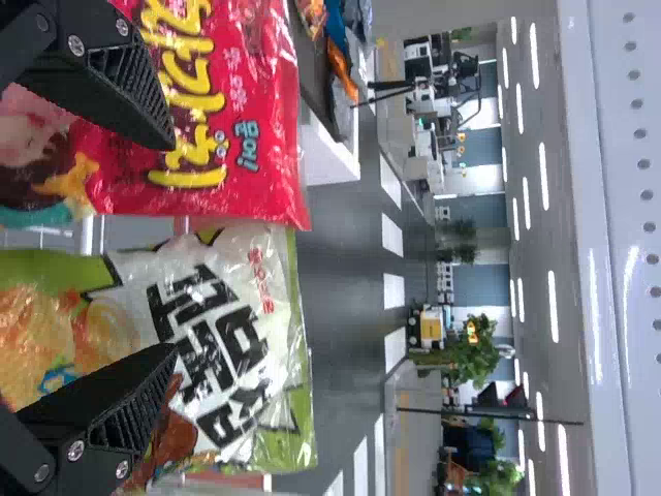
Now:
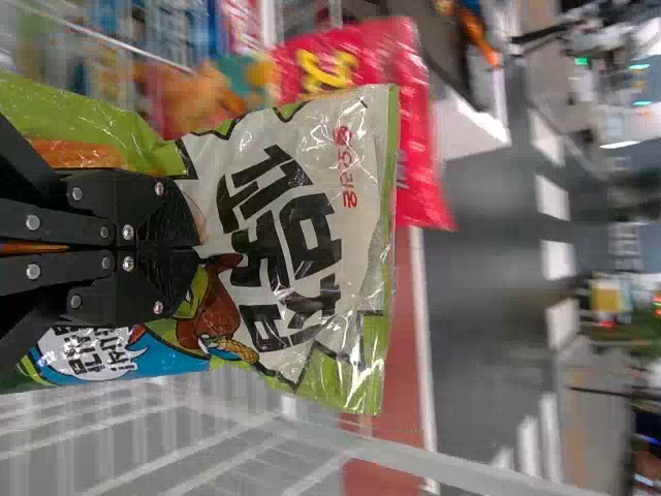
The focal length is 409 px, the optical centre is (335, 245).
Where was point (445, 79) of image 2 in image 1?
[310, 105]
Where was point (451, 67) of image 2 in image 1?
[316, 95]
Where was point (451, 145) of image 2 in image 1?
[313, 172]
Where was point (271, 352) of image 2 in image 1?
moved
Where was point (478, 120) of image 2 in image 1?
[336, 151]
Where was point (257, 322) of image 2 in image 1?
moved
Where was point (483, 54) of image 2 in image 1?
[345, 87]
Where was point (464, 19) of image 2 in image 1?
[331, 51]
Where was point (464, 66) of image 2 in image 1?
[327, 95]
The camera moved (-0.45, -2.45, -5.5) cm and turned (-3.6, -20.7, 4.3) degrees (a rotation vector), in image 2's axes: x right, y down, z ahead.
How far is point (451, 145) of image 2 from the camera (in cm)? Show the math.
In image 1: (313, 172)
Lens distortion: small
Corrected for the turn = (313, 172) rotated by (3.6, 20.7, -4.3) degrees = (459, 137)
Disparity in x = 459 − 451 = 8 px, too small to triangulate
Depth by eye ≈ 223.1 cm
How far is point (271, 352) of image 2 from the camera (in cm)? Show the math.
In image 1: it moved, so can't triangulate
Depth by eye ≈ 16.3 cm
